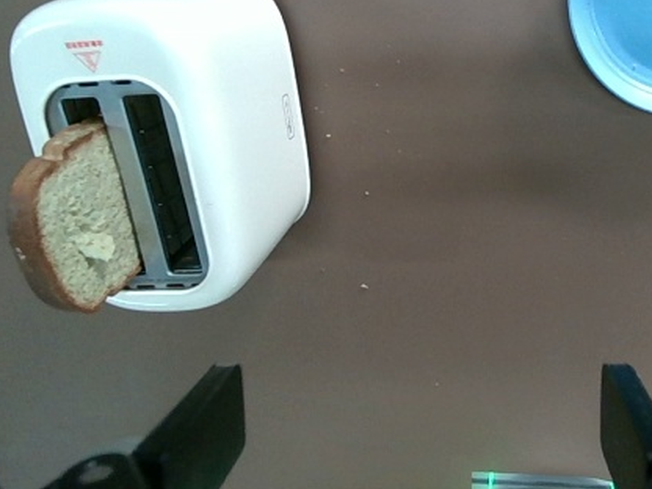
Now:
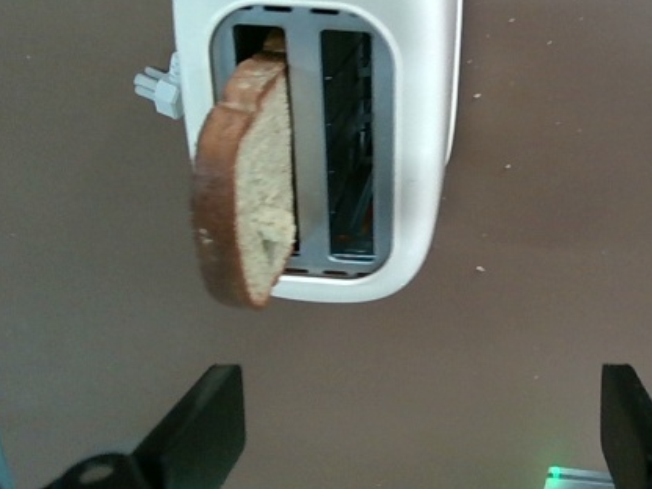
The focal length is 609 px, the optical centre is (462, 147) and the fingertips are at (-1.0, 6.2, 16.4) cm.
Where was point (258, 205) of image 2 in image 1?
[75, 230]
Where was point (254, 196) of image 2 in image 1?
[69, 223]
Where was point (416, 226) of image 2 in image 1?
[224, 240]
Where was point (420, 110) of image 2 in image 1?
[205, 148]
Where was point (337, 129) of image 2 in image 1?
[165, 170]
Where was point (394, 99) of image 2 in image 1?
[181, 141]
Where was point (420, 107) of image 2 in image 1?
[204, 146]
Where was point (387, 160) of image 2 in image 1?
[190, 190]
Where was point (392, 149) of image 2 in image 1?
[190, 180]
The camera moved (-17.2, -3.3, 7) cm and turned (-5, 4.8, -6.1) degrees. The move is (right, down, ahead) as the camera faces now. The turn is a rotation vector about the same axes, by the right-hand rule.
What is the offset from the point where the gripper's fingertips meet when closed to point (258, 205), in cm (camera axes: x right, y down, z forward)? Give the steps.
Match in image 1: (75, 230)
Lens distortion: small
Corrected for the turn = (75, 230) rotated by (5, -4.8, 6.1) degrees = (-3, 133)
Disparity in x = -3 - 258 = -261 px
Pixels from centre = -3 - 462 = -465 px
Depth = (focal length · move right - pixels from centre · move ahead) / disparity = (609 · (-17.2) - (-465) · 7) / (-261) = (-10474.8 - (-3255)) / (-261) = -7219.8 / (-261) = 27.7 cm
Right of the camera = (x - centre x) · depth / focal length = (258 - 462) · 27.7 / 609 = -9.3 cm
Down from the camera = (y - centre y) · depth / focal length = (205 - 147) · 27.7 / 609 = 2.6 cm
Offset = (right, down, depth) - fingertips = (-9.3, 2.6, 27.7) - (-1.0, 6.2, 16.4) = (-8.3, -3.6, 11.3) cm
Is that point where the fingertips would close? no
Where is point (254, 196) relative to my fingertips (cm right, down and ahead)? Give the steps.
Match in image 1: (69, 223)
Lens distortion: small
Corrected for the turn = (69, 223) rotated by (5, -4.8, 6.1) degrees = (-9, 125)
Disparity in x = -9 - 254 = -263 px
Pixels from centre = -9 - 462 = -471 px
Depth = (focal length · move right - pixels from centre · move ahead) / disparity = (609 · (-17.2) - (-471) · 7) / (-263) = (-10474.8 - (-3297)) / (-263) = -7177.8 / (-263) = 27.3 cm
Right of the camera = (x - centre x) · depth / focal length = (254 - 462) · 27.3 / 609 = -9.3 cm
Down from the camera = (y - centre y) · depth / focal length = (196 - 147) · 27.3 / 609 = 2.2 cm
Offset = (right, down, depth) - fingertips = (-9.3, 2.2, 27.3) - (-1.0, 6.2, 16.4) = (-8.3, -4.0, 10.9) cm
Is that point where the fingertips would close? no
